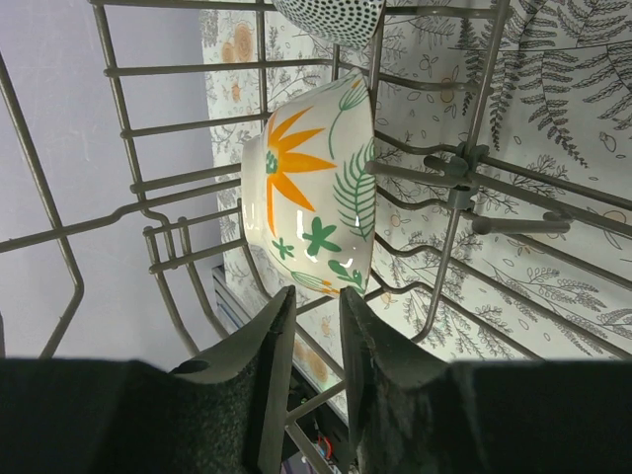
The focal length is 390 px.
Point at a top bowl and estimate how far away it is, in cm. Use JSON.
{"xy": [308, 190], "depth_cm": 15.6}
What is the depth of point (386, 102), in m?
0.257
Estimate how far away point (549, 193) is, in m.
0.188
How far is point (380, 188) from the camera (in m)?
0.283
